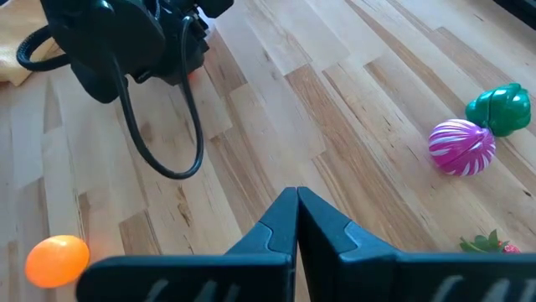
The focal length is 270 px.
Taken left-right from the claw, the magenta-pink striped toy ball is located 16 cm to the right.
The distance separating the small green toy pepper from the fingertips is 25 cm.
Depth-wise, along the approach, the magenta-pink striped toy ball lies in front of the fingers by 14 cm.
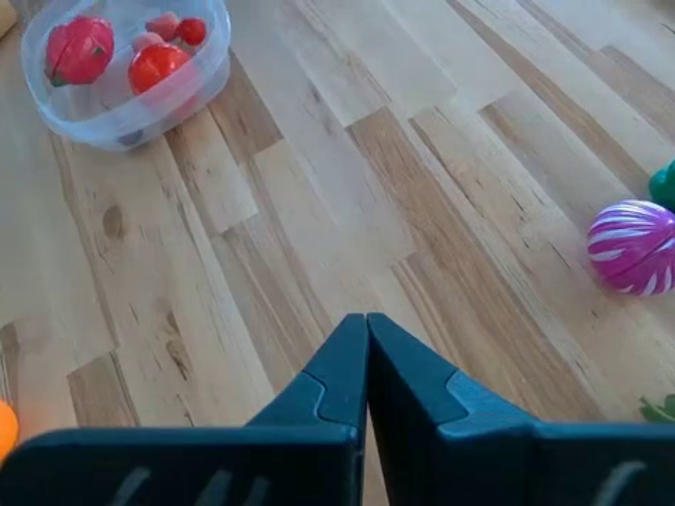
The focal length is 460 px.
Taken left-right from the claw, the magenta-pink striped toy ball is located 16 cm to the right.
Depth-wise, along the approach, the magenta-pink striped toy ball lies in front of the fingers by 14 cm.
